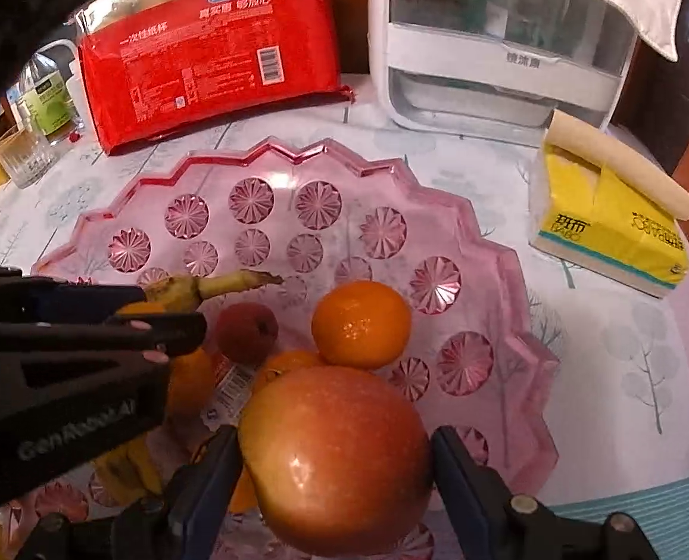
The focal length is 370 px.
**For this image, determine the depth of the large red-yellow apple seen at (335, 462). (in metres)**
About 0.09 metres.

**distance from camera to point (181, 516) (metres)?**
About 0.06 metres.

**Would you say point (480, 480) or point (457, 43) is farther from the camera?**
Point (457, 43).

**Which one is closer to the lens, point (370, 115) or point (451, 199), in this image?**
Point (451, 199).

**How far is point (225, 401) from where the picture was taken (metres)?**
About 0.18 metres.

**Depth of point (220, 283) from the viewer (metres)?**
About 0.20 metres.

